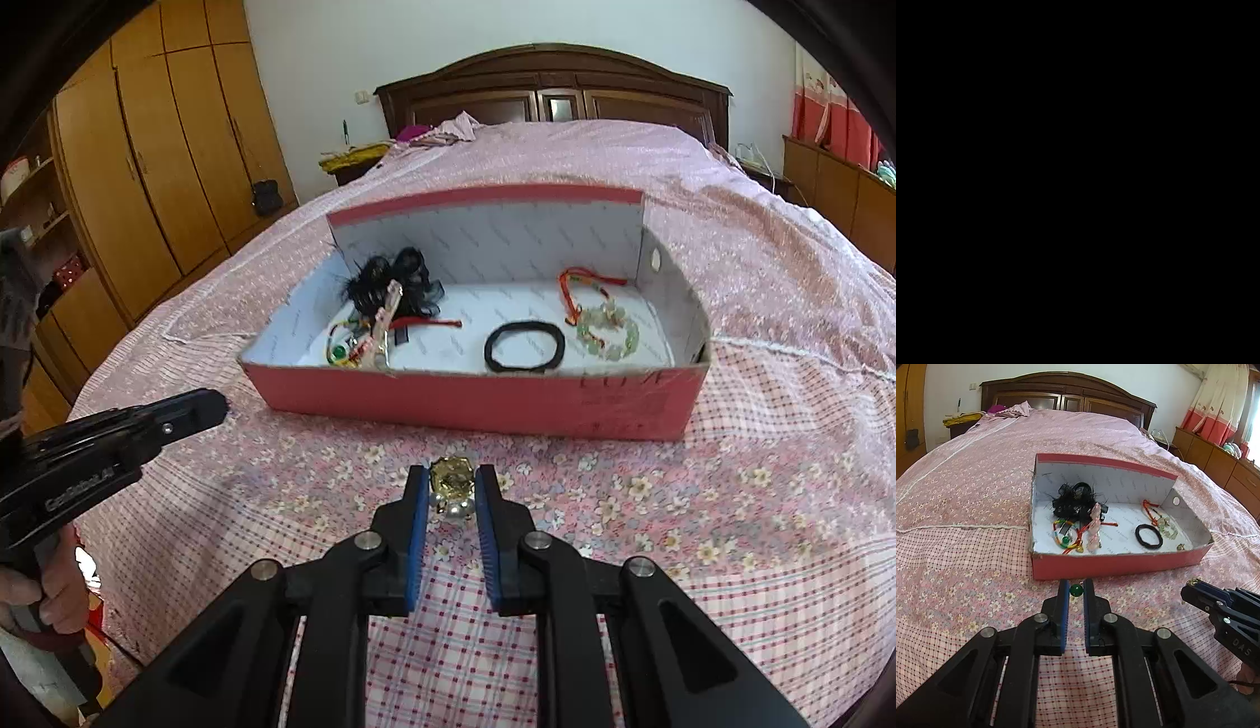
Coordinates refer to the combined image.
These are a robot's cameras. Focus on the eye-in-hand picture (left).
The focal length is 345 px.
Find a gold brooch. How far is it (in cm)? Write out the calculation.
Location: (451, 481)
Endpoints: (451, 456), (453, 521)
Apparent size = √((453 − 451)² + (521 − 456)²) = 65 px
True size ≈ 2.4 cm
Depth = focal length × true size / apparent size = 345 × 2.4 / 65 = 12.7 cm
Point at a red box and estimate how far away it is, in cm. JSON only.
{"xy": [476, 401], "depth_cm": 15.8}
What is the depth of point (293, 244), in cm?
52.8
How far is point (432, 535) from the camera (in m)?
0.142
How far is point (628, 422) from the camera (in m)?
0.148
